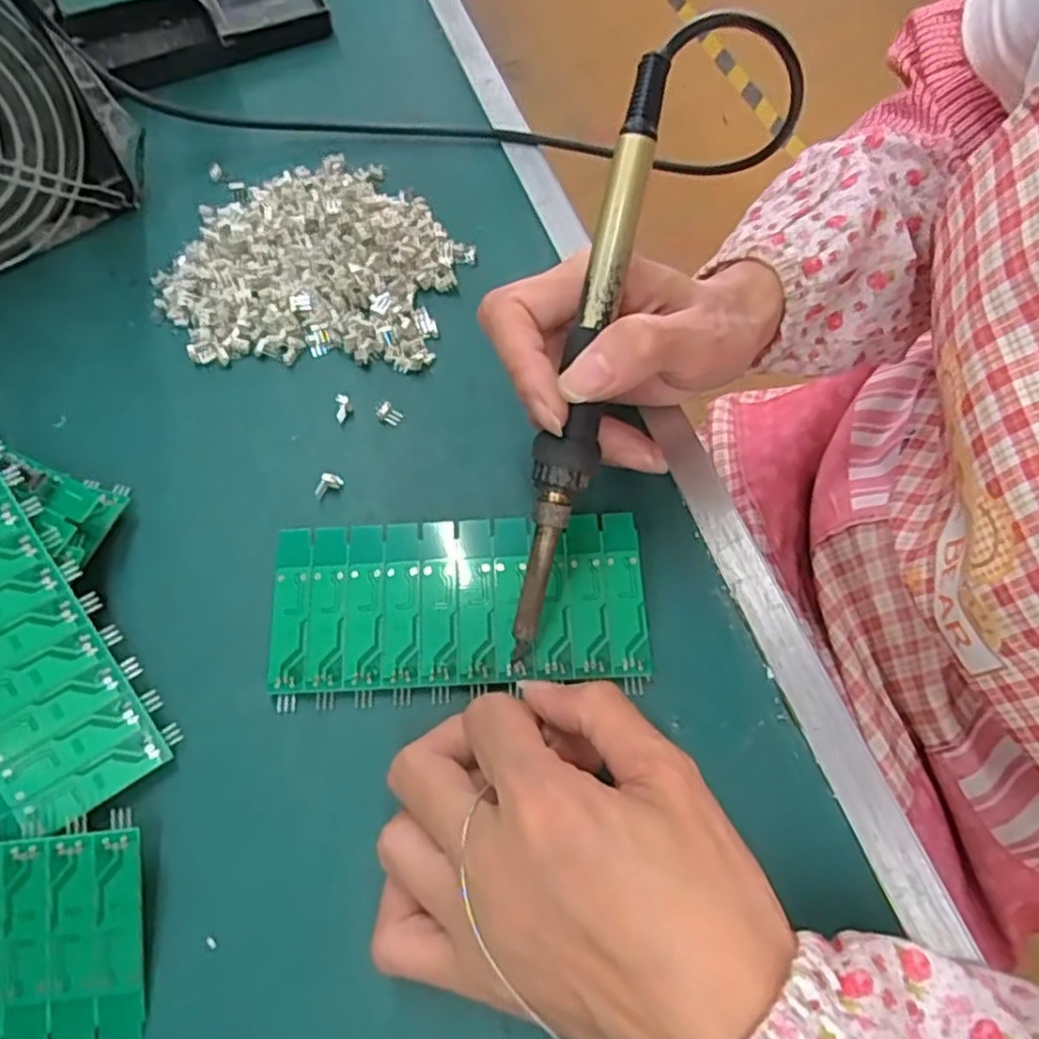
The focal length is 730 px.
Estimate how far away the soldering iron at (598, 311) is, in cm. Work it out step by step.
Opposite edges: (640, 64), (536, 637)
Real size across the view: about 19.4 cm
Size in the image = sqrt((640 - 536)^2 + (637 - 64)^2) = 582 px
Distance from the camera = focal length * real size / size in the image = 730 * 19.4 / 582 = 24.3 cm
